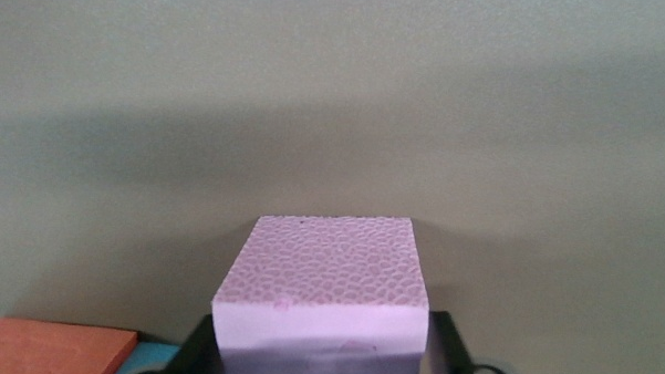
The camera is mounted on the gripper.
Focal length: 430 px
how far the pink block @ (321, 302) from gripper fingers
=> The gap is 5.7 centimetres.
